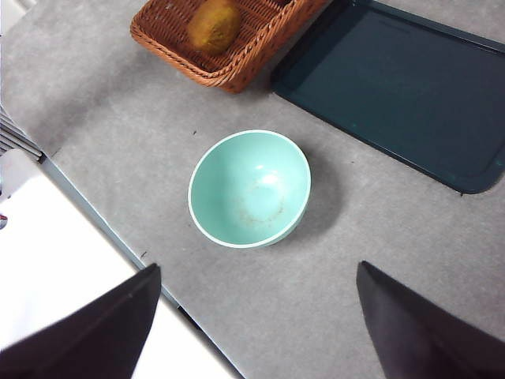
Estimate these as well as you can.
Left/right offset of the bowl at (250, 189) with respect to the end effector, in centimetres? Leave out the unit. Use signs: + is right. Answer: -0.9
Left/right offset of the yellow-brown fruit at (214, 24) with respect to the end effector, in centimetres? Leave out the unit. Positive means right. Answer: -5.5
Left/right offset of the plate at (402, 88) with respect to the end effector, in centimetres? Leave out the unit. Use signs: + is right. Answer: 15.4
